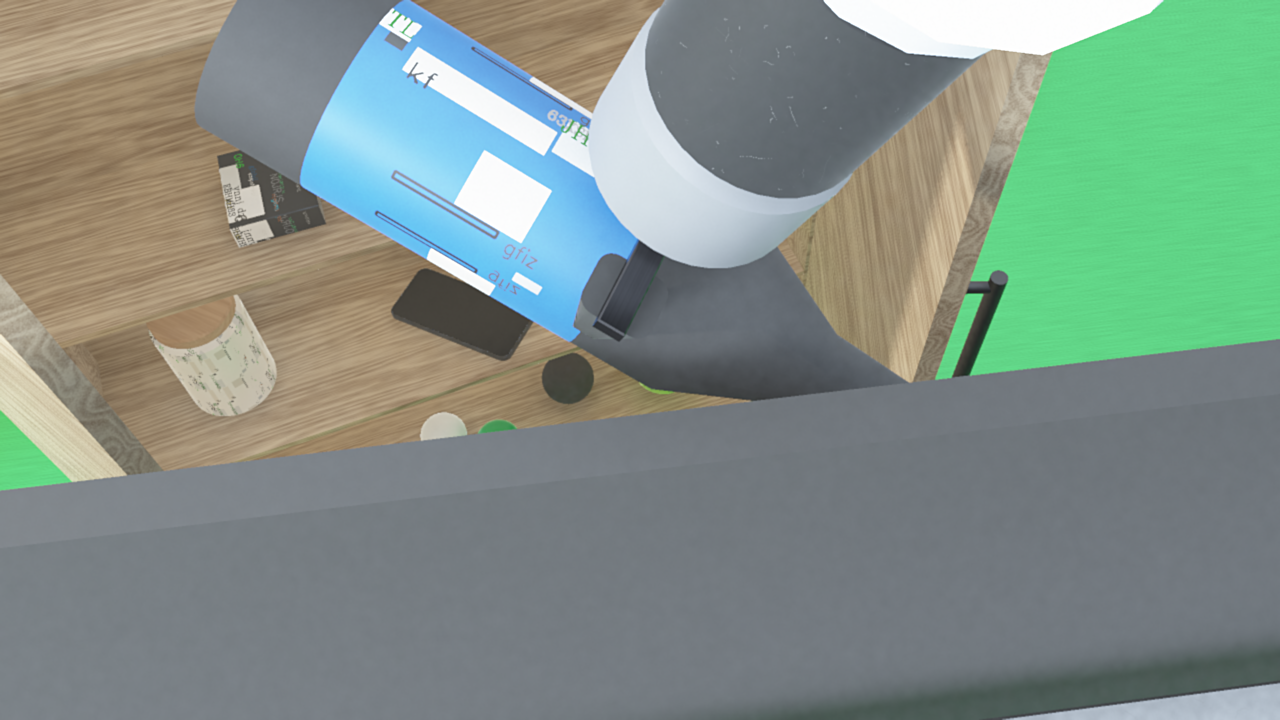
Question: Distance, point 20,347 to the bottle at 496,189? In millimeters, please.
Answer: Approximately 220 millimeters

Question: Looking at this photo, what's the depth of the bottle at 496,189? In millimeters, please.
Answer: Approximately 377 millimeters

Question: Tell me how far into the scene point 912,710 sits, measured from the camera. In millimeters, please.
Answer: Approximately 632 millimeters

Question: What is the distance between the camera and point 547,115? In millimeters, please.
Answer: Approximately 387 millimeters

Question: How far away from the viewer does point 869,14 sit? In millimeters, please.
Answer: Approximately 231 millimeters

